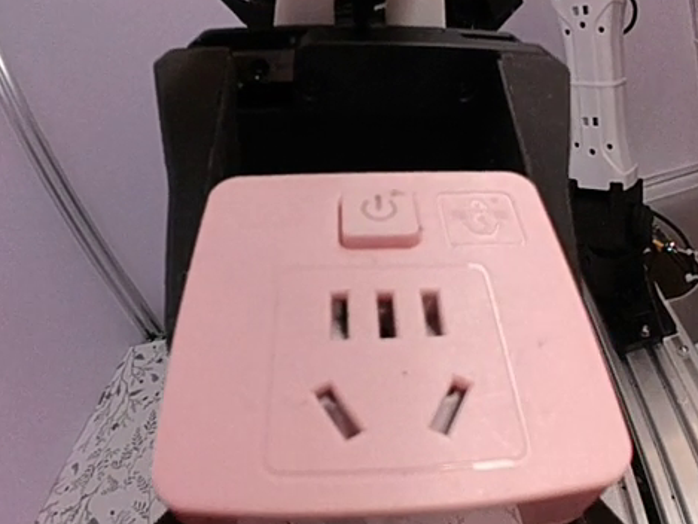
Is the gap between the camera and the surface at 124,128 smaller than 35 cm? No.
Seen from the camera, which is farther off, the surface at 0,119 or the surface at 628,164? The surface at 0,119.
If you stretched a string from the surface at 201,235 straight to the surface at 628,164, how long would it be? 45.9 cm.
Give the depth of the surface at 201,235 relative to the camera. 7.7 cm.
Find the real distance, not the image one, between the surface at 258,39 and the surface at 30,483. 73.2 cm.
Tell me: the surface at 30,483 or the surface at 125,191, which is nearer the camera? The surface at 30,483.
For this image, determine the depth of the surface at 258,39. 13.1 cm.
